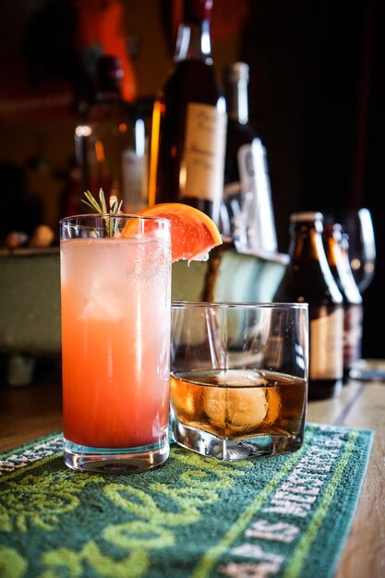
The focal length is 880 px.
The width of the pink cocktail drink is sixty-nine millimetres.
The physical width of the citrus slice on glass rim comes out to forty-one millimetres.
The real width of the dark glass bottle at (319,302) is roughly sixty-four millimetres.
